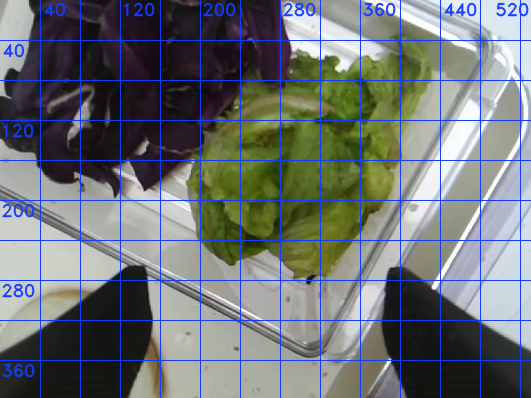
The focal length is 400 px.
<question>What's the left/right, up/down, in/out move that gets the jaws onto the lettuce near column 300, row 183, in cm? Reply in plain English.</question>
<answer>1.3 cm to the right, 1.7 cm up and 4.9 cm forward, gripper frame.</answer>
